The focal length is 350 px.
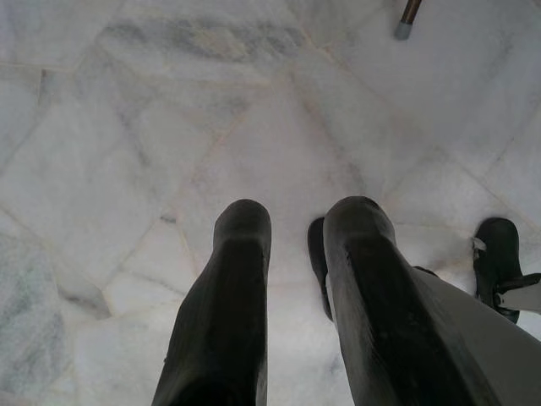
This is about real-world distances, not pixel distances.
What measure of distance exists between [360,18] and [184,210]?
46.5 centimetres

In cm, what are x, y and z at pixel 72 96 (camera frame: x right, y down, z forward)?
(-38.4, -20.1, 64.6)

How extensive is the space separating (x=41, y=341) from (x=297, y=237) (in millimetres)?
545

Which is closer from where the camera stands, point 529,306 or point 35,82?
point 529,306

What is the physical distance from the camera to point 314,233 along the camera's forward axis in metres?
0.61

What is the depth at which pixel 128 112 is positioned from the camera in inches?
25.12

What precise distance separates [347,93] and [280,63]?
131mm

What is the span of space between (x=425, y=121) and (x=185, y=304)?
1.992 feet

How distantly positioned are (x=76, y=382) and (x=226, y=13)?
76.2cm

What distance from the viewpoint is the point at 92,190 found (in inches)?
25.58

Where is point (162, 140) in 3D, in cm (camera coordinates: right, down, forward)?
(-20.7, -11.5, 63.4)

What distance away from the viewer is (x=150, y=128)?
0.64 m

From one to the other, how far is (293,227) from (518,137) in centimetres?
41.8

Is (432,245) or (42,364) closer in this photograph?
(432,245)

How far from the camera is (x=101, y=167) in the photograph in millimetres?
647

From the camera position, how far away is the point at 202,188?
631 millimetres

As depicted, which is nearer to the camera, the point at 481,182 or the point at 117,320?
the point at 481,182

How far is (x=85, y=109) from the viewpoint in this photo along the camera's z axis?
64.5 cm

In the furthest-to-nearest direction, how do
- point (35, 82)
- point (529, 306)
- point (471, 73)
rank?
point (35, 82) > point (471, 73) > point (529, 306)

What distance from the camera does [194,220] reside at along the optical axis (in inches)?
24.97

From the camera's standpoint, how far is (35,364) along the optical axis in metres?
0.67

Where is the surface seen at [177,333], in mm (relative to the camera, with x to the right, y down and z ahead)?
(-24, 32, 83)

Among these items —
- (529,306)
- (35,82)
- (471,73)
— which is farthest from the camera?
(35,82)
